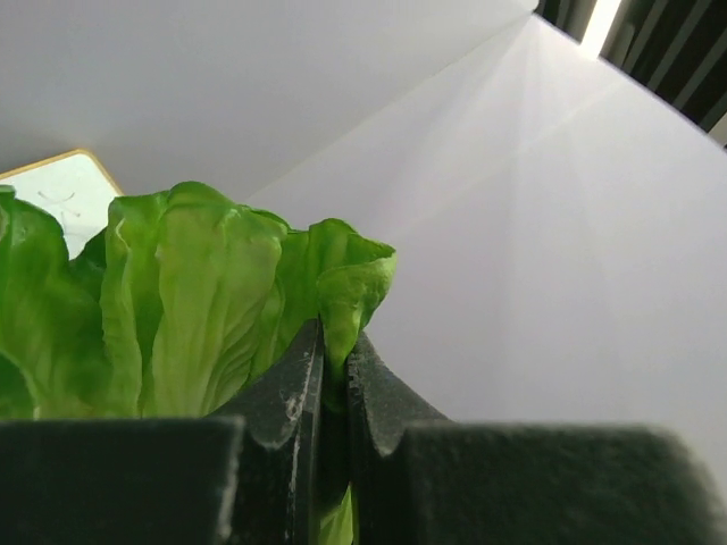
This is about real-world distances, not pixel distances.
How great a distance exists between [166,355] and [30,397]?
44 millimetres

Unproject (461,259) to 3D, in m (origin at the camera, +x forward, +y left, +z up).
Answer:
(0.827, -0.163, 0.022)

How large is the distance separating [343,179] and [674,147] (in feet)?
1.83

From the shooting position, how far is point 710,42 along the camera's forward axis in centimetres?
225.1

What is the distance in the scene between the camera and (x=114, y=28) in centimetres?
55.8

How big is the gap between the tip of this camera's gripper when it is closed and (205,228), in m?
0.06

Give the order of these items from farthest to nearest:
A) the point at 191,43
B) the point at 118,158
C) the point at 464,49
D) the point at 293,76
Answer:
1. the point at 464,49
2. the point at 293,76
3. the point at 118,158
4. the point at 191,43

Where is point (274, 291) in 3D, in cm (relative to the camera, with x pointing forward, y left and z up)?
(16.4, 3.0, -0.6)

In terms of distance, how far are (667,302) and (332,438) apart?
78.9 cm

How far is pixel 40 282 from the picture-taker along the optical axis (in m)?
0.16

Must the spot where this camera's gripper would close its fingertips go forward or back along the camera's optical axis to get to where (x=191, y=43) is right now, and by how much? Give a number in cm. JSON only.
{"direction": "forward", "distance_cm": 48.2}

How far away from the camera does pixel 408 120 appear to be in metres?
0.93

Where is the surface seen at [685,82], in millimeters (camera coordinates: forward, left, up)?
(2441, -1565, 926)

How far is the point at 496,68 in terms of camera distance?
3.063 ft

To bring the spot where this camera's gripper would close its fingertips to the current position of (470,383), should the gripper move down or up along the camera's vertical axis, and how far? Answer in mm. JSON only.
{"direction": "down", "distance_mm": 150}

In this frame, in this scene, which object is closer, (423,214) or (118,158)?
(118,158)

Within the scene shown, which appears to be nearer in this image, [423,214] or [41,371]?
[41,371]

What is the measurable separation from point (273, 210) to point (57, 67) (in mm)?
430

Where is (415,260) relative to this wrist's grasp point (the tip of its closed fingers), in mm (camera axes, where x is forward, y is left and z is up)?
(691, -95, 40)

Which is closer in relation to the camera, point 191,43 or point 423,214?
point 191,43

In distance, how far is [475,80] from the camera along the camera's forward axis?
0.93 meters

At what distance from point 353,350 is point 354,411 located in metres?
0.03

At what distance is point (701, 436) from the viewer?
69.2 centimetres

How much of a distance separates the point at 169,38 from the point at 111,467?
69.0 centimetres

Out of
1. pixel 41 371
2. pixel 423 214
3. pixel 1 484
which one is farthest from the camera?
pixel 423 214

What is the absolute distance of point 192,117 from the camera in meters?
0.72

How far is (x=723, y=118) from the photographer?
7.807 ft
